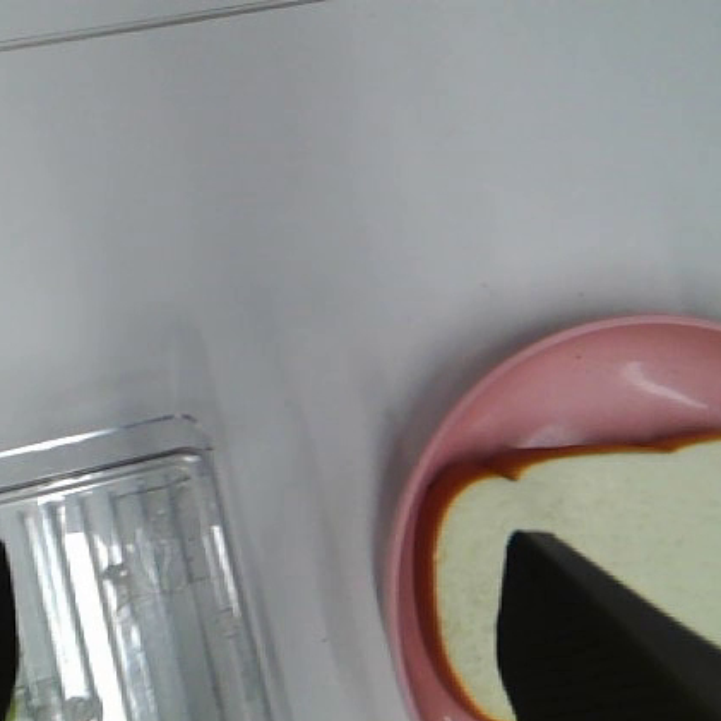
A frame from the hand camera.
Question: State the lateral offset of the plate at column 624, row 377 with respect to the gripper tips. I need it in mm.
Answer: 148 millimeters to the right, more or less.

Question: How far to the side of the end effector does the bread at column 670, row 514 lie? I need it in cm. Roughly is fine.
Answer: Just about 15 centimeters to the right.

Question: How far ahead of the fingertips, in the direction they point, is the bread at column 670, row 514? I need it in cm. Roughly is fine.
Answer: Roughly 17 centimeters ahead of the tips.

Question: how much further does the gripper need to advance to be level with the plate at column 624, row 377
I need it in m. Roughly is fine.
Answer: Approximately 0.21 meters.

